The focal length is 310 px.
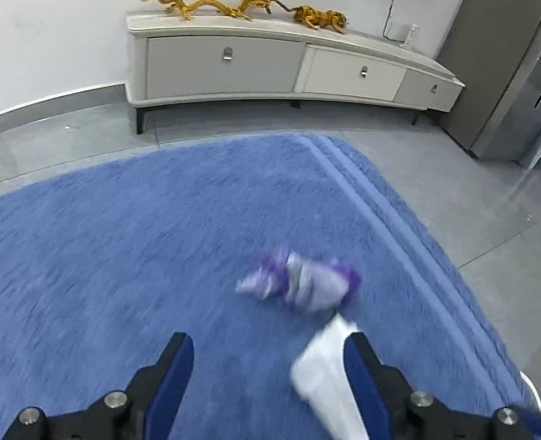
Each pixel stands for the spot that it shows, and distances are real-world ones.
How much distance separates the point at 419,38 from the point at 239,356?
205.6 cm

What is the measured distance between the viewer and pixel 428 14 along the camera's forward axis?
55.20 inches

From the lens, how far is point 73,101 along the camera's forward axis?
1081mm

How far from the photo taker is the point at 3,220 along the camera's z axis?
18.9cm

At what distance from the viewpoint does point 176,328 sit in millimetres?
175

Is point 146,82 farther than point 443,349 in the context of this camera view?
Yes

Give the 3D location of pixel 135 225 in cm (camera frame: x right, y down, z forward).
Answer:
(-10.0, 0.3, 21.7)

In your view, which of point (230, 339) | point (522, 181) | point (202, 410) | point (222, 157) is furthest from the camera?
point (522, 181)

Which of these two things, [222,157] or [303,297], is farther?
[222,157]

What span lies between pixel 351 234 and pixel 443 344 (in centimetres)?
11.9

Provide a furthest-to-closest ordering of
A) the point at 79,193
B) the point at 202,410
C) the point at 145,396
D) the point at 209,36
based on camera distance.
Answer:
the point at 209,36 > the point at 79,193 > the point at 202,410 > the point at 145,396

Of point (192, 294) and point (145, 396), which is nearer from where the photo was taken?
point (145, 396)

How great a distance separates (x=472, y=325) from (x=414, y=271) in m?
0.074

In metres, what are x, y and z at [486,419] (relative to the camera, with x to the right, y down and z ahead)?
(0.062, 0.054, 0.059)

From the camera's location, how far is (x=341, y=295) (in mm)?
192

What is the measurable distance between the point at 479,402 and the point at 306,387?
6.01 inches

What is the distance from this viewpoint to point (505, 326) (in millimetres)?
837

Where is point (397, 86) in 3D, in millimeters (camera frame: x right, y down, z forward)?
(642, -698, 1405)

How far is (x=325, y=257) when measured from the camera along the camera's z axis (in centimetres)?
23.5

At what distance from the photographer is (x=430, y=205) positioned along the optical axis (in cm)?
117.4

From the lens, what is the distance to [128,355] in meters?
0.157

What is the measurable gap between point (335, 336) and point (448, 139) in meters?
2.046

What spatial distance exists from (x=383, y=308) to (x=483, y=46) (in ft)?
6.670
